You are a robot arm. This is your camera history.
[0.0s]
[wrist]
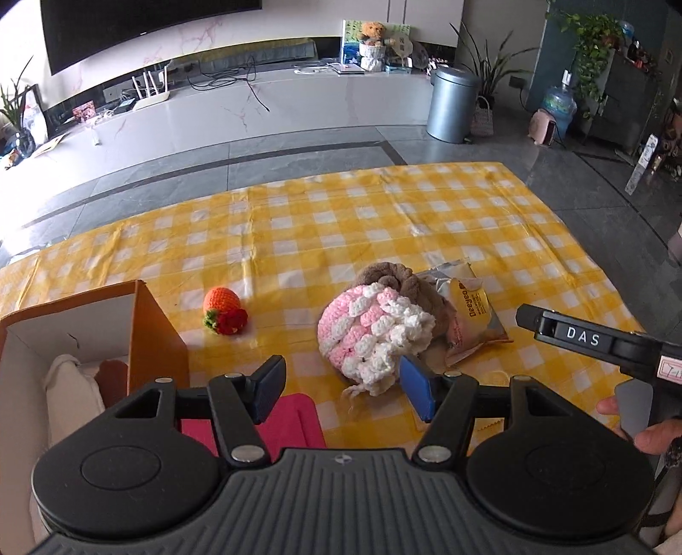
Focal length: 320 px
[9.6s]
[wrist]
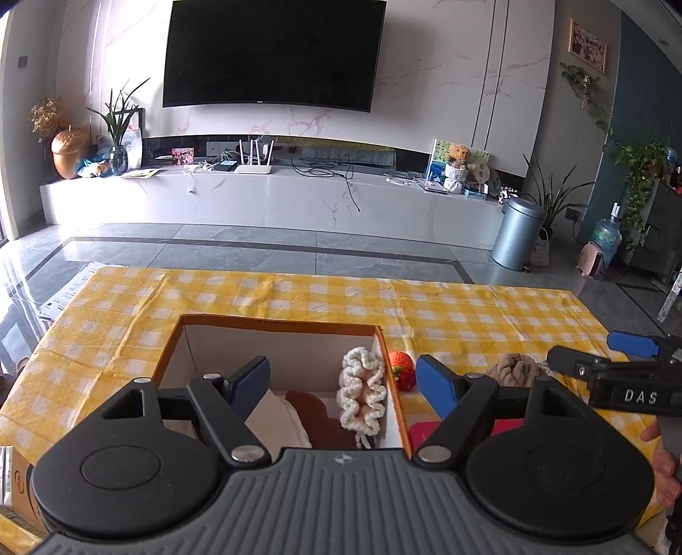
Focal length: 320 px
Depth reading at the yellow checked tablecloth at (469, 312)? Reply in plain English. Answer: Its depth is about 556 mm.
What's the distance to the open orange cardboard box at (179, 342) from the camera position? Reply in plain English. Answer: I'd estimate 288 mm.
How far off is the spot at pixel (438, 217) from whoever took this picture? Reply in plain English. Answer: The spot at pixel (438, 217) sits about 1725 mm away.
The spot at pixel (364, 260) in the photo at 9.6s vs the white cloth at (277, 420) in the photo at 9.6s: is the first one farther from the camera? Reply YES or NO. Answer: YES.
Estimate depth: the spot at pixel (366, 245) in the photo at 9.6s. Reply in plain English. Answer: It's roughly 1657 mm from the lens.
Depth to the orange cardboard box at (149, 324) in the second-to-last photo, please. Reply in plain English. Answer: 223 mm, roughly.
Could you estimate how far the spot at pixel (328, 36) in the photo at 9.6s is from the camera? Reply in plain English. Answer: Looks like 1264 mm.
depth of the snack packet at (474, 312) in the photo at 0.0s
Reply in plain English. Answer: 306 mm, roughly.
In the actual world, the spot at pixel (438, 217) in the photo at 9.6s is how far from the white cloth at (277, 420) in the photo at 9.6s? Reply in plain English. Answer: Roughly 1647 mm.
